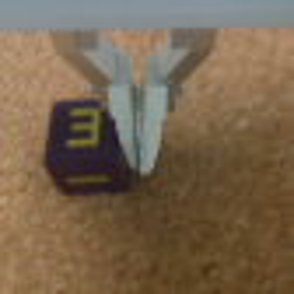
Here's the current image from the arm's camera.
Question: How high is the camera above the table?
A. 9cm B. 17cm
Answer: B

